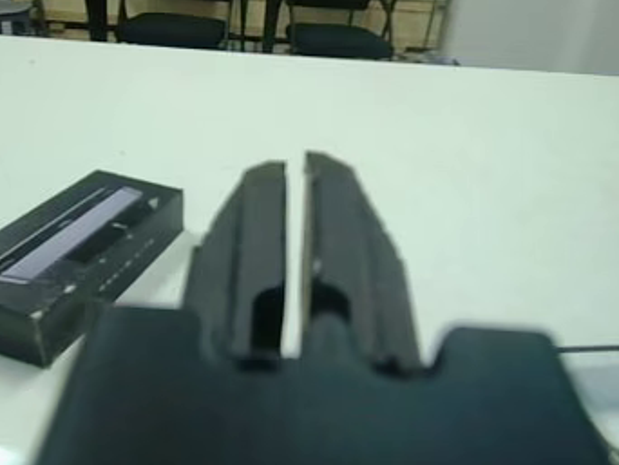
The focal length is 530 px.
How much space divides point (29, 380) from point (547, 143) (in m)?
0.426

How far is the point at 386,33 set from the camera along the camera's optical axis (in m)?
2.174

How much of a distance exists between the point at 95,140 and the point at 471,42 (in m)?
2.117

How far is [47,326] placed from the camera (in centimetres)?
19.2

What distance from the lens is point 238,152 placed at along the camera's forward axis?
0.385 meters

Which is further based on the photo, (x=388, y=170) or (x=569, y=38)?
(x=569, y=38)

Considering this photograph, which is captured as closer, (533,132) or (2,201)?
(2,201)

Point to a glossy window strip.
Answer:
(84, 232)

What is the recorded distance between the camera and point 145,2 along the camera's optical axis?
6.621 ft

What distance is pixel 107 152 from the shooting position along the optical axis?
363mm

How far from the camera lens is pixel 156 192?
27.2 centimetres

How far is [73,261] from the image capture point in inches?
8.45

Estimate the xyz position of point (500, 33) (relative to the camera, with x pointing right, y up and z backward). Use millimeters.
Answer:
(771, 807, -2174)

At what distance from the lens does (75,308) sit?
0.669ft

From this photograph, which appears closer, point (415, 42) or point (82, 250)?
point (82, 250)

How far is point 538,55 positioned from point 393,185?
2155 mm

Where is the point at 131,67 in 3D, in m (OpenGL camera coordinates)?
(-0.187, 0.173, -0.547)

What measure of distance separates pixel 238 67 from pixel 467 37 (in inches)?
73.61
